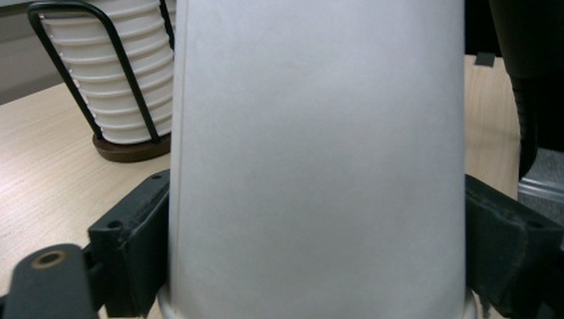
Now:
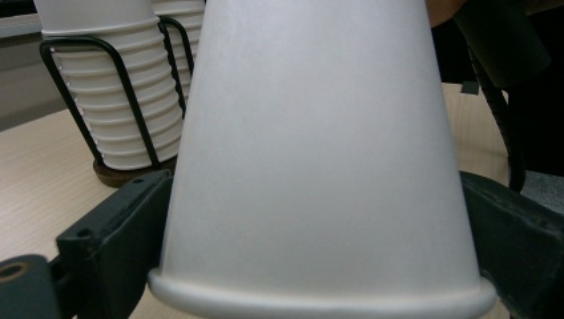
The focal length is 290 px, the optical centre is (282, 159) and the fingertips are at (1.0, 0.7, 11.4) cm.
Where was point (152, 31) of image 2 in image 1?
out of view
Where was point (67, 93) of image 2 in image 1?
[60, 64]
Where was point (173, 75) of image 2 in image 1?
[171, 44]
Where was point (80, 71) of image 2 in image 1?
[72, 39]
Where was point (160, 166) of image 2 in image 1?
[159, 140]
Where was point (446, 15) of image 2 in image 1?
out of view
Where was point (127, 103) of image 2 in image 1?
[122, 74]
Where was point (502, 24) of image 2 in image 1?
out of view
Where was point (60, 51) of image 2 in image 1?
[49, 17]
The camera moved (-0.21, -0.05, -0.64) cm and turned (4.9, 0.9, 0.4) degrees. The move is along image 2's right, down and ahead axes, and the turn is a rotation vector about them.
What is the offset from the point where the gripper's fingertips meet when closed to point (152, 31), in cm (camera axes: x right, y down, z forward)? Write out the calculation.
Same point in image 1: out of view, so can't triangulate
Depth: about 23.7 cm
Right of the camera: about -10.7 cm
Down from the camera: about -10.6 cm
From the fingertips = (right, down, depth) - fingertips = (-10.7, -10.6, 23.7) - (1.0, 0.7, 11.4) = (-11.7, -11.3, 12.3) cm
If I closed now, would that point be between the fingertips? no
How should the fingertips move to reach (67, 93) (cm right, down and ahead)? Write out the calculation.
Same point in image 1: (60, 64)
Lens distortion: small
With the camera's turn undone = (60, 64) rotated by (-4.9, -0.9, -0.4) degrees = (58, 91)
Disparity in x = 58 - 67 = -9 px, too small to triangulate
Depth: about 24.3 cm
Right of the camera: about -18.2 cm
Down from the camera: about -5.6 cm
From the fingertips = (right, down, depth) - fingertips = (-18.2, -5.6, 24.3) - (1.0, 0.7, 11.4) = (-19.2, -6.3, 12.9) cm
If I closed now, would that point be between the fingertips? no
